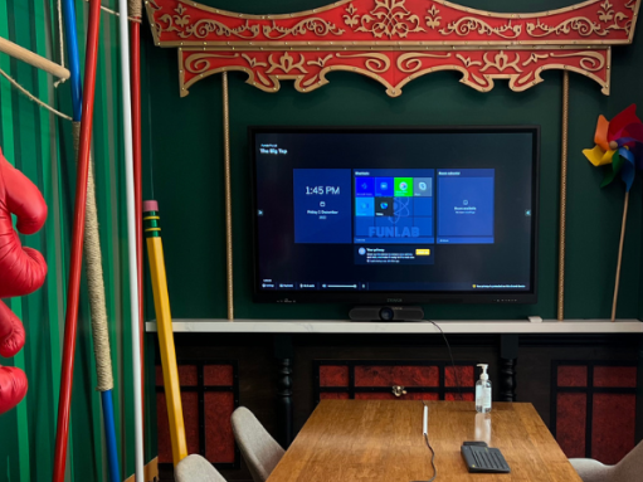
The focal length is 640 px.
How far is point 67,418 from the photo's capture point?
92.1 inches

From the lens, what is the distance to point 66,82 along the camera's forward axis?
2.85 meters

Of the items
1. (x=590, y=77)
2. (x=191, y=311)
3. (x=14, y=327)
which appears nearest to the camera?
(x=14, y=327)

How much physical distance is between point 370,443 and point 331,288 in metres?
1.20

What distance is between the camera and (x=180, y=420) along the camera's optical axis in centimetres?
325

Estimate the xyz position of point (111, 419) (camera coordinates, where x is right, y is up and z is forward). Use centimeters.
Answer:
(-84, -74, 279)

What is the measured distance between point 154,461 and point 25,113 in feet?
6.25

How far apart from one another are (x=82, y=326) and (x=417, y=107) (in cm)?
188

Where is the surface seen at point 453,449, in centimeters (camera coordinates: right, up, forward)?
(45, -70, 207)

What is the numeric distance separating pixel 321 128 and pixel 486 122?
852mm

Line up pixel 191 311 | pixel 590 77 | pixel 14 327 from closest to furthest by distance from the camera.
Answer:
1. pixel 14 327
2. pixel 590 77
3. pixel 191 311

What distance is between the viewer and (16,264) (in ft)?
6.58

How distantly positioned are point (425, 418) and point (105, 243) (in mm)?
1722

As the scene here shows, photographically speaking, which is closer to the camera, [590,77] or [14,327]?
[14,327]

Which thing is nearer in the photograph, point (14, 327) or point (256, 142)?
point (14, 327)

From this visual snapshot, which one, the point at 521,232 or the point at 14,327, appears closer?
the point at 14,327

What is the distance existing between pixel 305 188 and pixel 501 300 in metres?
1.14

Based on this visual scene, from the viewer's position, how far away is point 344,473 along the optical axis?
1.89 metres

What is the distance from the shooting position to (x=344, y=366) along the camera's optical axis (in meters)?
3.36

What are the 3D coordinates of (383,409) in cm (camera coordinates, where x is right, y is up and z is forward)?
(26, -71, 264)

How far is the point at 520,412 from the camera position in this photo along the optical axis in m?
2.53

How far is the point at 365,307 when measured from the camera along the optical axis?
3.27m

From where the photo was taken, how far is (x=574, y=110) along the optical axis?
3156mm
